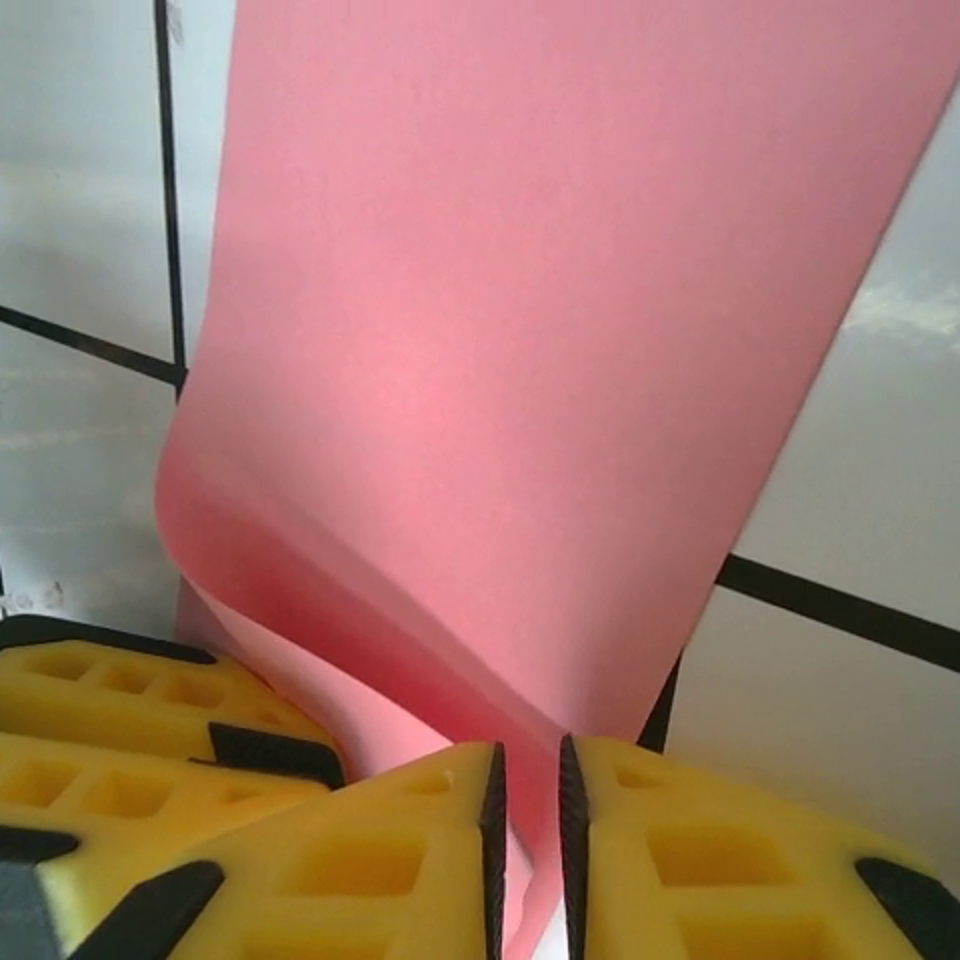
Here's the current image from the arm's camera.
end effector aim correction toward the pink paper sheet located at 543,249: Right by 0.001 m and up by 0.057 m.
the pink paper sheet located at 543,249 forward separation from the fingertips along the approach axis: 0.025 m.
